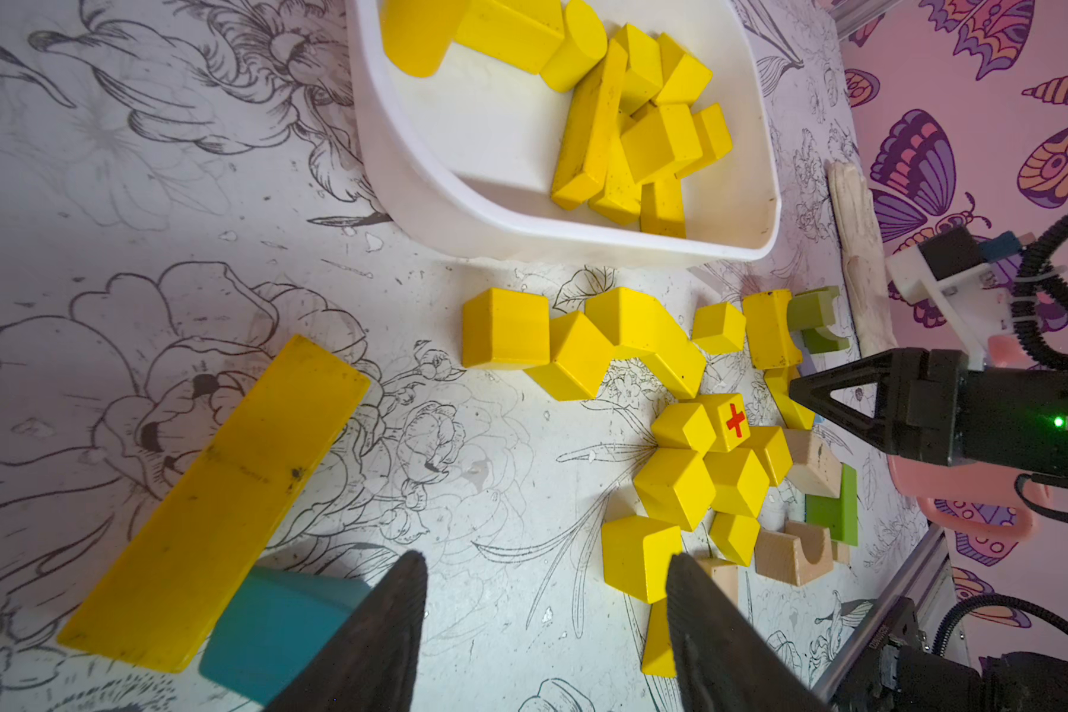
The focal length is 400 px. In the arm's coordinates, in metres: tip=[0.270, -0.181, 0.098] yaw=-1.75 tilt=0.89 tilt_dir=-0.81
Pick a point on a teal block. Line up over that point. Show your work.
Teal block: at (277, 622)
Where the gripper would land: (424, 518)
Gap right in the image ≈ -0.049 m
Gap up in the image ≈ -0.021 m
Image right, in the arm's axes = (cos(yaw), sin(yaw)) = (cos(-1.75), sin(-1.75)) = (-0.178, -0.984)
Image up, in the arm's axes = (-sin(yaw), cos(yaw)) = (0.984, -0.178)
Move = gap right × image right + gap up × image up = -0.049 × (-0.178, -0.984) + (-0.021) × (0.984, -0.178) = (-0.012, 0.052) m
Goal = tip + move = (0.270, -0.181) + (-0.012, 0.052) = (0.258, -0.129) m
Length of the move = √((-0.012)² + 0.052²) = 0.053 m
Lined up before the move (within 0.02 m)? 0.053 ≥ 0.02, so no
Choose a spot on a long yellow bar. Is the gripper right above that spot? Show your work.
Long yellow bar: at (215, 499)
Where the gripper would land: (424, 518)
Gap right in the image ≈ -0.069 m
Gap up in the image ≈ 0.014 m
Image right, in the arm's axes = (cos(yaw), sin(yaw)) = (cos(-1.75), sin(-1.75)) = (-0.178, -0.984)
Image up, in the arm's axes = (-sin(yaw), cos(yaw)) = (0.984, -0.178)
Move = gap right × image right + gap up × image up = -0.069 × (-0.178, -0.984) + 0.014 × (0.984, -0.178) = (0.026, 0.065) m
Goal = tip + move = (0.270, -0.181) + (0.026, 0.065) = (0.296, -0.116) m
Length of the move = √(0.026² + 0.065²) = 0.070 m
Lined up (within 0.02 m)? 0.070 ≥ 0.02, so no
